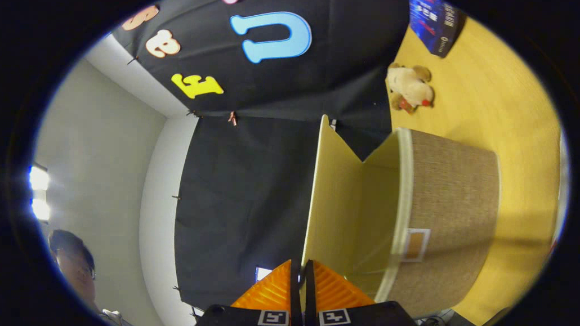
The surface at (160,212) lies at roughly 157.4 cm from the camera.
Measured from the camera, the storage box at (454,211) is 13.0 cm away.
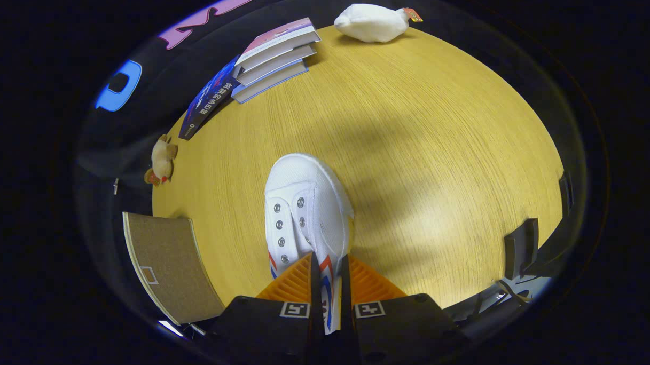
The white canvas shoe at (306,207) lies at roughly 14.1 cm from the camera.
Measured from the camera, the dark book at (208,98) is 28.7 cm away.
